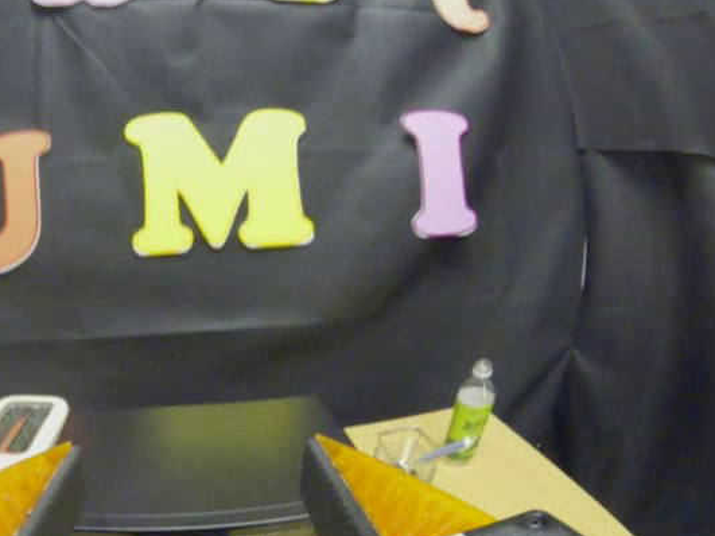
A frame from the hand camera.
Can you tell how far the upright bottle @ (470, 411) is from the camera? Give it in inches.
About 24.9 inches
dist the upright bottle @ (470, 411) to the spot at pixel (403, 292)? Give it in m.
About 0.363 metres
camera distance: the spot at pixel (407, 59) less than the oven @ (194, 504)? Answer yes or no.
No
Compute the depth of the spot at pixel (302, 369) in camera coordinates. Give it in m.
About 0.858 metres
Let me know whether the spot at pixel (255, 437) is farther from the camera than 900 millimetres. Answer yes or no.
No
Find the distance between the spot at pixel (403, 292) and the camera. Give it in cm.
About 93.0 centimetres
